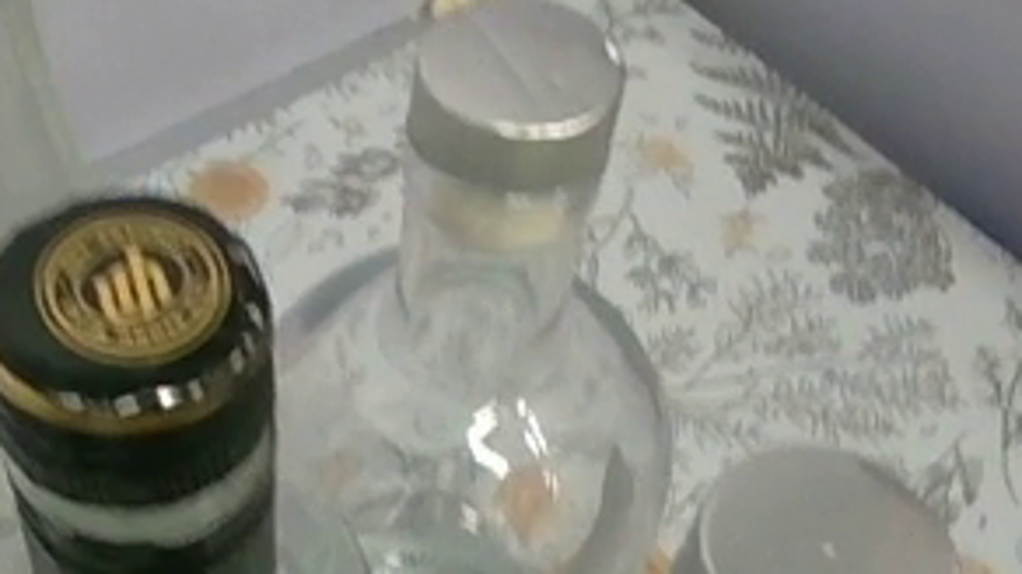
1. Is the sign of range_to(the grey cap located at column 519, row 78) minus range_to(the black cap located at column 117, row 288) positive or negative?
Positive
2. Tapping the black cap located at column 117, row 288 on its left side as the camera sees it: will that move the black cap located at column 117, row 288 away from the grey cap located at column 519, row 78?
No
3. Turn the picture a quarter turn counterclockwise: would the grey cap located at column 519, row 78 be below or above the black cap located at column 117, row 288?
Above
4. If you slide a sheet of paper down over the printed photo from its top edge, which of the black cap located at column 117, row 288 or the grey cap located at column 519, row 78 gets hidden first?
The grey cap
5. Taking image rows numbered from the top, is the row of the grey cap located at column 519, row 78 minus the row of the black cap located at column 117, row 288 negative or positive?
Negative
6. Would it be a mistake to say the black cap located at column 117, row 288 is farther from the camera than the grey cap located at column 519, row 78?
Yes
